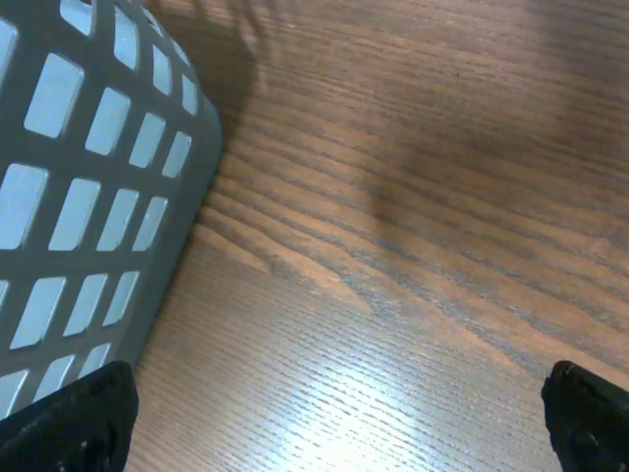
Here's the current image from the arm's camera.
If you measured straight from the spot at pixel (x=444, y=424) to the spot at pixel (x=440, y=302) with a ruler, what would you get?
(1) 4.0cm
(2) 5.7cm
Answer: (2)
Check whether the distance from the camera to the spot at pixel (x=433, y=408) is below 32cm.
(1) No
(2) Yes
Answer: (2)
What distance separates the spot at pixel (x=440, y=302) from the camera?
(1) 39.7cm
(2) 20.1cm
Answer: (2)
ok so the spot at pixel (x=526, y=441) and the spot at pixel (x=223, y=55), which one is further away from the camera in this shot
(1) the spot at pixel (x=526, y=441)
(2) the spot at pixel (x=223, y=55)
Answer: (2)
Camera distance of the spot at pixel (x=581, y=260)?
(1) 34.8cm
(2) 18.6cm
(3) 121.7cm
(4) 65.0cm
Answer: (2)
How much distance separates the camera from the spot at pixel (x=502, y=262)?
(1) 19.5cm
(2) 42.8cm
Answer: (1)
